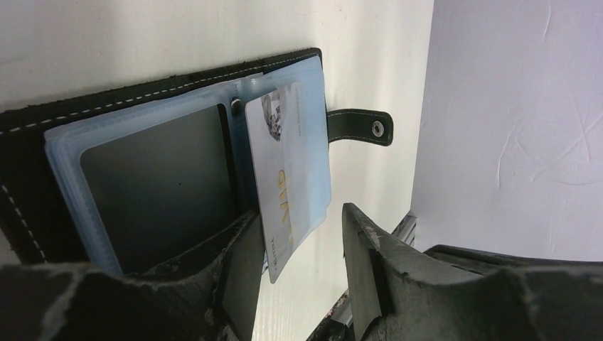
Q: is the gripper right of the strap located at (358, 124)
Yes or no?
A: No
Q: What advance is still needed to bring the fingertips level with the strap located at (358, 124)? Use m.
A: Roughly 0.063 m
